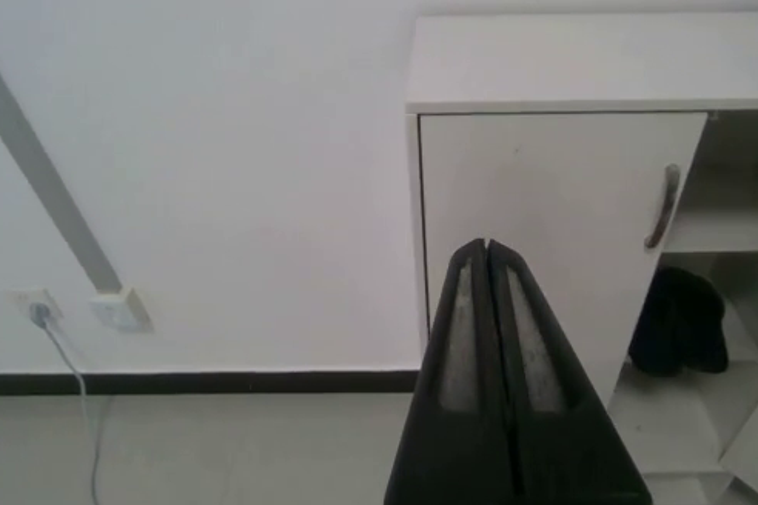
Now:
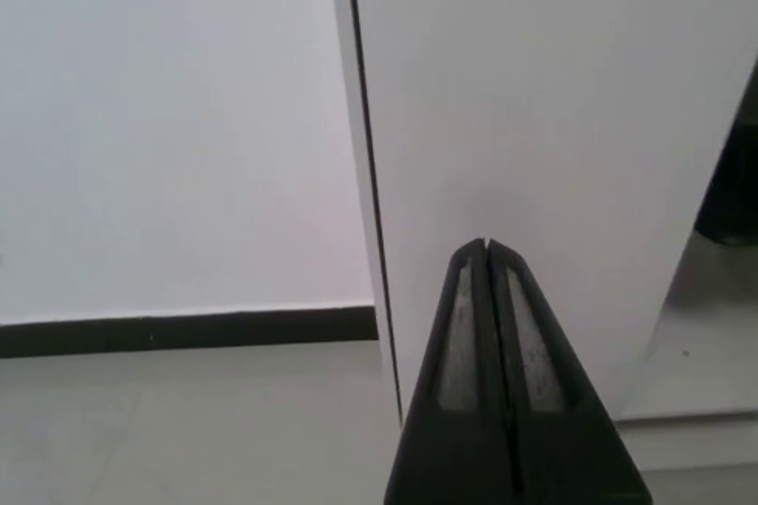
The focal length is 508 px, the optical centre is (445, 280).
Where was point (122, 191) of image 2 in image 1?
[250, 295]
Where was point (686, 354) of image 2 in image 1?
[639, 427]
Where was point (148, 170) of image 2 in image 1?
[270, 283]
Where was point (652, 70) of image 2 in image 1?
[588, 315]
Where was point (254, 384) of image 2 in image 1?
[329, 425]
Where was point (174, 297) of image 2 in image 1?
[274, 360]
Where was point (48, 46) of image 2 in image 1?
[219, 216]
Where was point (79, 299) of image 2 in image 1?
[206, 359]
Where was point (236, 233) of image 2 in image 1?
[324, 322]
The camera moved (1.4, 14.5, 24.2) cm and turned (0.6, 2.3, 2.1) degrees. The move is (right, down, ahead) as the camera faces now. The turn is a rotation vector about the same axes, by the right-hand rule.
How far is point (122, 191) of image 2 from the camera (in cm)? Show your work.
In image 1: (250, 295)
Lens distortion: small
With the camera's turn undone = (250, 295) rotated by (-0.6, -2.3, -2.1) degrees = (227, 308)
Parallax in y = 308 − 191 = 117 px
Pixels from centre = 308 − 280 = 28 px
Depth = (focal length × move down − pixels from centre × move ahead) ÷ parallax = (508 × 14.5 − 28 × 24.2) ÷ 117 = (7366 − 677.6) ÷ 117 = 6688.4 ÷ 117 = 57.2 cm
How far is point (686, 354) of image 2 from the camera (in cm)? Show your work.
In image 1: (639, 427)
Lens distortion: small
With the camera's turn undone = (639, 427) rotated by (-0.6, -2.3, -2.1) degrees = (622, 424)
Parallax in y = 424 − 354 = 70 px
Pixels from centre = 424 − 280 = 144 px
Depth = (focal length × move down − pixels from centre × move ahead) ÷ parallax = (508 × 14.5 − 144 × 24.2) ÷ 70 = (7366 − 3484.8) ÷ 70 = 3881.2 ÷ 70 = 55.4 cm
